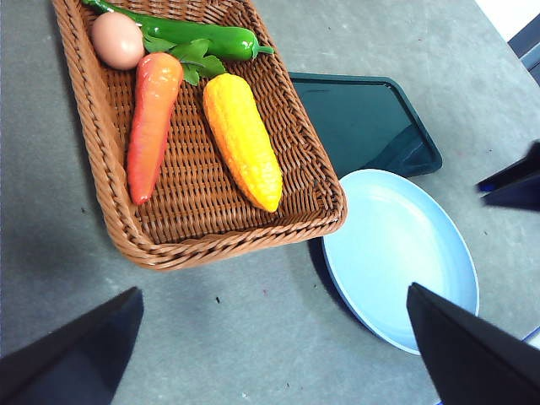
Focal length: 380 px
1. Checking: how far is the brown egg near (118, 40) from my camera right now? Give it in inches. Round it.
13
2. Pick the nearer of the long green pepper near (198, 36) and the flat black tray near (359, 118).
long green pepper
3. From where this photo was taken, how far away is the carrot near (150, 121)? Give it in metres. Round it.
0.31
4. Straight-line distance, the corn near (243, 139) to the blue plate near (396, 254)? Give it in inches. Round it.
9
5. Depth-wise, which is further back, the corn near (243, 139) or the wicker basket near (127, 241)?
corn
